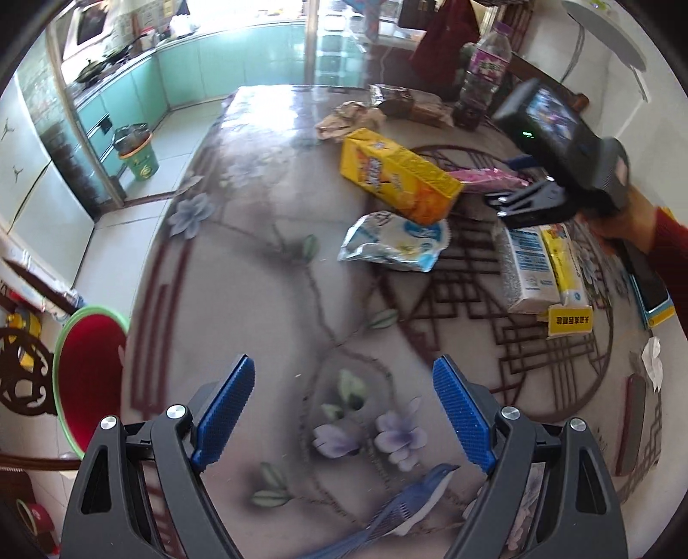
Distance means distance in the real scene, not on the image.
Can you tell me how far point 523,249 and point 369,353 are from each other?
0.636ft

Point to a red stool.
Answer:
(90,374)

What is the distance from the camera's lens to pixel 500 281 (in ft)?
0.839

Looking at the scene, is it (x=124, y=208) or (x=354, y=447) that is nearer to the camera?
(x=354, y=447)

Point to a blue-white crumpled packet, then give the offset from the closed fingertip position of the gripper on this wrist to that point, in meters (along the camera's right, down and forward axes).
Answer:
[395,243], offset (0.050, -0.080, 0.123)

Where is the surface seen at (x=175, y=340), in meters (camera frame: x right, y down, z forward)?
(-0.149, 0.045, 0.195)

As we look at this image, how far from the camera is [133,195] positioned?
1.224 metres

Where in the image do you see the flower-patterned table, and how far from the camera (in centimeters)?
[275,266], 23.6 centimeters

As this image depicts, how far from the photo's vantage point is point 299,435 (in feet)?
0.577

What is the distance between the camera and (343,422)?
0.183 metres

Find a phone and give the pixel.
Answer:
(649,288)

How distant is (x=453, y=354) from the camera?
21.5cm

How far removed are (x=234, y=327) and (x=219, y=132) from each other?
0.329 meters

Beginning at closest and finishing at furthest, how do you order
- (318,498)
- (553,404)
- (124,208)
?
(318,498), (553,404), (124,208)

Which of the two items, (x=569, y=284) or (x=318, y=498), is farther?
(x=569, y=284)

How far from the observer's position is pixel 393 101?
1.187 ft

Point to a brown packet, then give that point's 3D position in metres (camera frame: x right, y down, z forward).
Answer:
[408, 103], at (0.110, -0.319, 0.362)

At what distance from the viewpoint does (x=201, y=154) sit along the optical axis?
30.6 centimetres

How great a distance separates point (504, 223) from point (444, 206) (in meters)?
0.064

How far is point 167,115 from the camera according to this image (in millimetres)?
1703

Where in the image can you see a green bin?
[137, 150]

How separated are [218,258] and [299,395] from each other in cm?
14.9

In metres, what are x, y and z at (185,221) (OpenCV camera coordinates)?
(-0.179, -0.076, 0.251)
